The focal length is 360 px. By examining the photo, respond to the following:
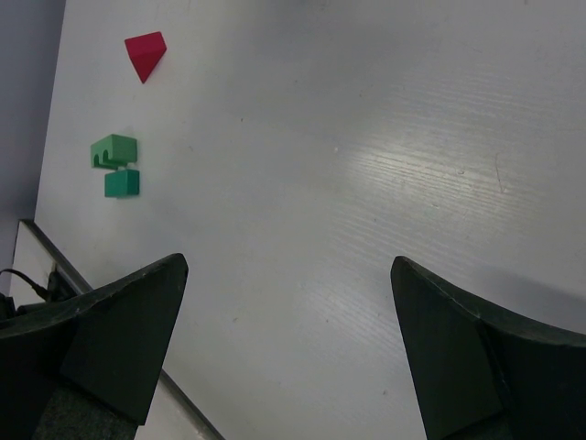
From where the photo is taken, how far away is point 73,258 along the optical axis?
1.801ft

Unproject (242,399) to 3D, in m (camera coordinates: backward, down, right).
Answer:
(-0.314, 0.160, -0.052)

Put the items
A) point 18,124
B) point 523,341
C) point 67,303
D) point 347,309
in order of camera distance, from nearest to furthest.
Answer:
point 523,341, point 67,303, point 347,309, point 18,124

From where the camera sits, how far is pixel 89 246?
1.686 feet

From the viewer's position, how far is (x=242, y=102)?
0.323 m

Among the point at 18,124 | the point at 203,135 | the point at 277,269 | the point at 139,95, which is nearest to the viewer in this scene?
the point at 277,269

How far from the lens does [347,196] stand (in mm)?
254

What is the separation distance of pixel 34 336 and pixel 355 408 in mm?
227

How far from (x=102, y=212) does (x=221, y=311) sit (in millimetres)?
271

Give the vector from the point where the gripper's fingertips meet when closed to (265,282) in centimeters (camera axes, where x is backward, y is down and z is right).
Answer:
(-15.1, 3.5, -2.4)

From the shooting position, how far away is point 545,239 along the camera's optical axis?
0.597ft

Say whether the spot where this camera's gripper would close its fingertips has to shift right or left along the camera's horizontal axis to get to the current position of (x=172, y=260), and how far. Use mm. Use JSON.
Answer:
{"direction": "left", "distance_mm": 43}

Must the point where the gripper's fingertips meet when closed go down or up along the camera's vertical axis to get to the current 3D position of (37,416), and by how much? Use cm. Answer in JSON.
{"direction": "down", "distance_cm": 1.9}

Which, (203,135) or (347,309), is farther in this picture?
(203,135)

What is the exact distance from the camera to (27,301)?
0.650 m

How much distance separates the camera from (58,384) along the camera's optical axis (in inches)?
2.86

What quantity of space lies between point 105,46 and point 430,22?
466mm

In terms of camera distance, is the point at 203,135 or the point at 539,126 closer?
the point at 539,126

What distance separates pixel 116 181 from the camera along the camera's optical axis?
1.421 ft

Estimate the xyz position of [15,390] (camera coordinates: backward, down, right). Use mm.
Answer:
(-62, 30, -50)

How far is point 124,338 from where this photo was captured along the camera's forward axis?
0.099 metres

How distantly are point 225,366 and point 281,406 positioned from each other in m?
0.069

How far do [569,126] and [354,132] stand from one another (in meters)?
0.122

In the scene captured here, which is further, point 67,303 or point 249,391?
point 249,391

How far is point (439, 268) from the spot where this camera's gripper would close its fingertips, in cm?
11.0

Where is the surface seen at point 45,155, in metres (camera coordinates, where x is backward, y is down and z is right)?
(-0.640, -0.111, -0.461)
